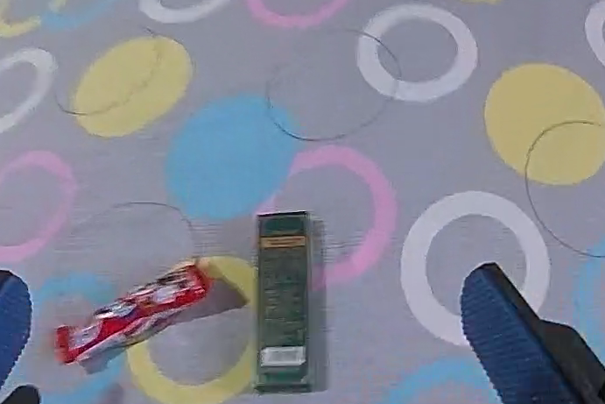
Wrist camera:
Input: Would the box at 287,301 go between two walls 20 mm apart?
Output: no
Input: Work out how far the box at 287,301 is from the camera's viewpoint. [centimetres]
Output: It's roughly 32.3 cm from the lens.
